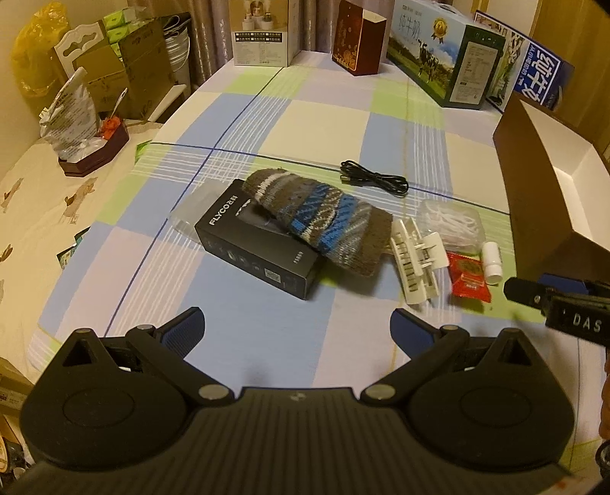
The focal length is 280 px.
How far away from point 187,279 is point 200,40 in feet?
5.176

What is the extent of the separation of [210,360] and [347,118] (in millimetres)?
418

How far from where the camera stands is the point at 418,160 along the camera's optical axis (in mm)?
397

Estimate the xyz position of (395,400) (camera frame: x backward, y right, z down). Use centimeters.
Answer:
(-5.6, 2.3, 3.7)

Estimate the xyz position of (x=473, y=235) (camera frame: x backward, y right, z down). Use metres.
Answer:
(-0.296, 0.212, -0.007)

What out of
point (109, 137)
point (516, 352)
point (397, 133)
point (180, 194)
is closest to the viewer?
point (516, 352)

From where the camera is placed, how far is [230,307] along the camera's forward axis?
27.0 cm

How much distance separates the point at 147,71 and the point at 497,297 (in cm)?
136.6

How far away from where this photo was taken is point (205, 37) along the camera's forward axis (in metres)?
1.223

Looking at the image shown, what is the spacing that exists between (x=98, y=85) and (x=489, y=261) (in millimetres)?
1312

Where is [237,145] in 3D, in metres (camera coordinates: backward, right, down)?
(-0.409, -0.092, -0.147)

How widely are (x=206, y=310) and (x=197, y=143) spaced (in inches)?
10.86

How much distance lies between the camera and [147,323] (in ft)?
0.836

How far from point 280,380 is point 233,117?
1.353 ft

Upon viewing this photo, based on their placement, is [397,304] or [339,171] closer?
[397,304]

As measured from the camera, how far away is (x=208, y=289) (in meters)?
0.280

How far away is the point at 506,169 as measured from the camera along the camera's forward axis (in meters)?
0.377

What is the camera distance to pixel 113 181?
0.749 meters

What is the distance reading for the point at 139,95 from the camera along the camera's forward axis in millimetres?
921

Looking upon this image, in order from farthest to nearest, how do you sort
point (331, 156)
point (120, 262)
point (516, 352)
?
point (331, 156) → point (120, 262) → point (516, 352)

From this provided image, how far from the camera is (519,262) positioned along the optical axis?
0.291 metres

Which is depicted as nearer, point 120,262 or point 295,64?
point 120,262

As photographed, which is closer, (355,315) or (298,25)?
(355,315)
